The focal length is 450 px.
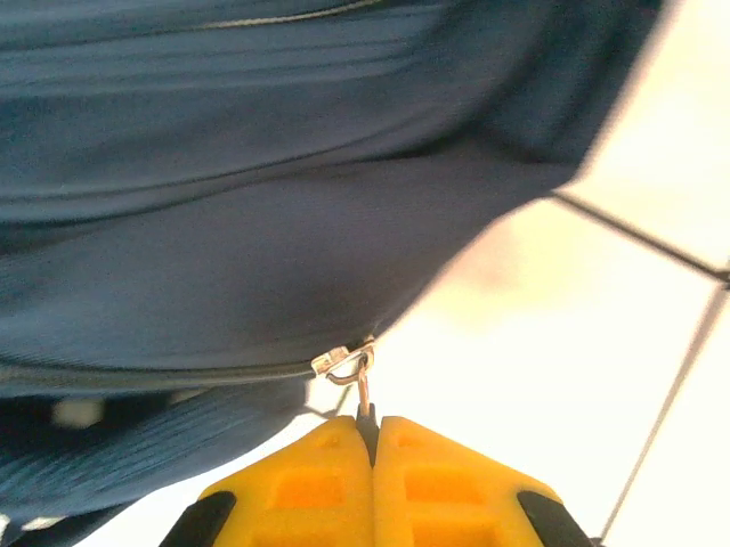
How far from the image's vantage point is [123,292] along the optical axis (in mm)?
138

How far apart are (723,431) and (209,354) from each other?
17.3 centimetres

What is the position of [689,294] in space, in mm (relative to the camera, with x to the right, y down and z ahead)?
(110, 6, 151)

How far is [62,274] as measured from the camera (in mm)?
139

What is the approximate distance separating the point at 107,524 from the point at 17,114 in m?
0.139

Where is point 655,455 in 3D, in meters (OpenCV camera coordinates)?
(0.099, 0.060, 0.152)

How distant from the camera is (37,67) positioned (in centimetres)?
13.9

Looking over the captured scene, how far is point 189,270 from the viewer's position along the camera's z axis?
0.140 metres

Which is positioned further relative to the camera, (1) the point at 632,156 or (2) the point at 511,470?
(1) the point at 632,156

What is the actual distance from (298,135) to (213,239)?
4.3 centimetres

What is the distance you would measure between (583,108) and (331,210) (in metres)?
0.088

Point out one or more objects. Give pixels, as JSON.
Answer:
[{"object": "slider", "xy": [339, 362]}]

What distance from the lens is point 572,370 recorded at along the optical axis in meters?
0.151

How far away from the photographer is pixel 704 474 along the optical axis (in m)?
0.152

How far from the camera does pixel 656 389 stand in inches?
5.96

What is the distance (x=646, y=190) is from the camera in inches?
5.92
